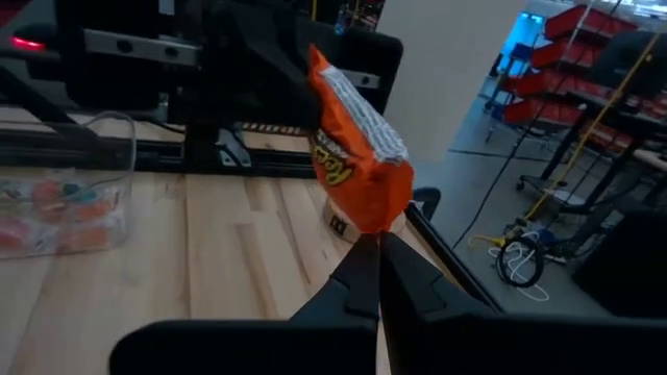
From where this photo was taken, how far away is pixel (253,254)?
approximately 45.8 cm
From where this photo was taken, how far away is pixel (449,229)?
approximately 229.8 cm
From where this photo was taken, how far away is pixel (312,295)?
approximately 42.7 cm
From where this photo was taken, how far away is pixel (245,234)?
approximately 48.5 cm
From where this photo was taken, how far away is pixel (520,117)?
approximately 377.7 cm
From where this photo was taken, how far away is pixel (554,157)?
approximately 322.7 cm
